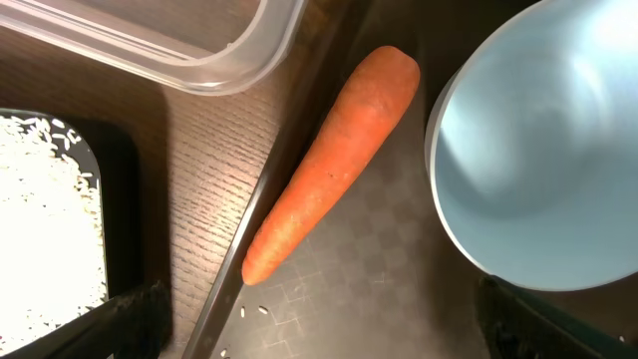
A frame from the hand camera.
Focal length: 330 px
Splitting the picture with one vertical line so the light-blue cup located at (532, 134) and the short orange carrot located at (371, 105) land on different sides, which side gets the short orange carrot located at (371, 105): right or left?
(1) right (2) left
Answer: (2)
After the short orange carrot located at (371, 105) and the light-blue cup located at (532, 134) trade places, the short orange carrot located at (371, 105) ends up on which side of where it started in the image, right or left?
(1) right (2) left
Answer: (1)
